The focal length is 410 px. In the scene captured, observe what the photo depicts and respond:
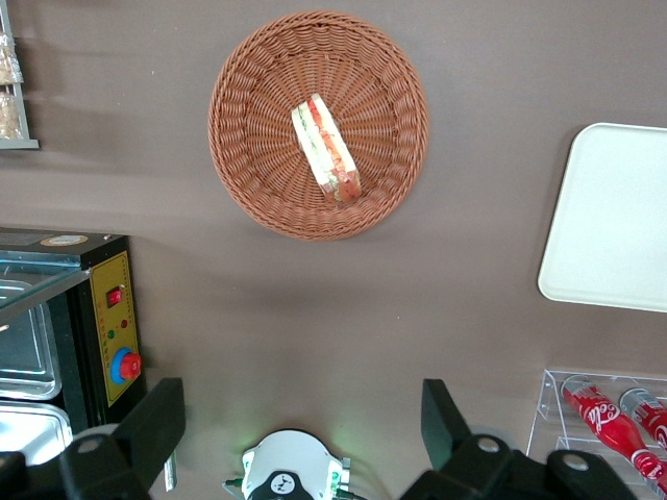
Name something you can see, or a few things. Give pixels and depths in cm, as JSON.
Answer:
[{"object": "cream tray", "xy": [615, 219], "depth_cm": 59.0}, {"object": "yellow panel", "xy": [109, 324], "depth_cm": 61.1}, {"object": "sandwich", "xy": [325, 149], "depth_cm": 49.4}, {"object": "round reddish-brown wicker basket", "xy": [251, 177], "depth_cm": 59.2}]

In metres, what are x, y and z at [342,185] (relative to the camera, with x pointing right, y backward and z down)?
(0.007, -0.498, -0.086)

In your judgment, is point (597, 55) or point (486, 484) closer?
point (486, 484)

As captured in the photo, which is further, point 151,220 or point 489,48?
point 151,220

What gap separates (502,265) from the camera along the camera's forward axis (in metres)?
0.625

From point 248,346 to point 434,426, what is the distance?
2.005 ft

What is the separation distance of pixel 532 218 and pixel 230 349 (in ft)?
1.755

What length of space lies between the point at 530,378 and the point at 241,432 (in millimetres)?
528

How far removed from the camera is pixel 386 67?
0.526 m

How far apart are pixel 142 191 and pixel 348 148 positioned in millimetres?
332

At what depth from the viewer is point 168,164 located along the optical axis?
0.617 metres

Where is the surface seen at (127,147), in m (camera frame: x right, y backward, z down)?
(-0.319, -0.614, -0.165)

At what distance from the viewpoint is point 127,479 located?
0.287 ft

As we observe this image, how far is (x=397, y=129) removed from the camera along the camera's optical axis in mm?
567

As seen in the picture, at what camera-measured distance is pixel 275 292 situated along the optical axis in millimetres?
667

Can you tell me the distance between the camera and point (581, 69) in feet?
1.766

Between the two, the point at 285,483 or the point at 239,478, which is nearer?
the point at 285,483

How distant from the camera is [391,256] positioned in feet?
2.083
